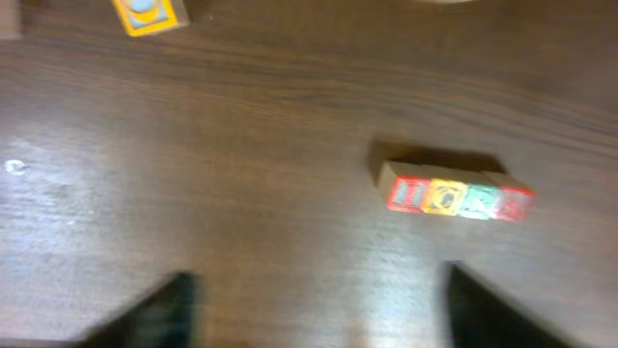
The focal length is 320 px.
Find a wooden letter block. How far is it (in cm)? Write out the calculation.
Position in the image: (516, 201)
Edges: (505, 219), (510, 177)
Apparent size = √((510 - 505)² + (219 - 177)²) = 42 px
True size ≈ 3.6 cm
Depth = focal length · true size / apparent size = 320 · 3.6 / 42 = 27.4 cm
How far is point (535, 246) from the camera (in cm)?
32.2
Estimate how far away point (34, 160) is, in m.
0.243
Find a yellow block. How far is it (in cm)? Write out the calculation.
Position in the image: (447, 191)
Edges: (438, 213), (451, 181)
Apparent size = √((451 - 438)² + (213 - 181)²) = 35 px
True size ≈ 2.9 cm
Depth = focal length · true size / apparent size = 320 · 2.9 / 35 = 26.5 cm
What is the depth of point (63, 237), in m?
0.276
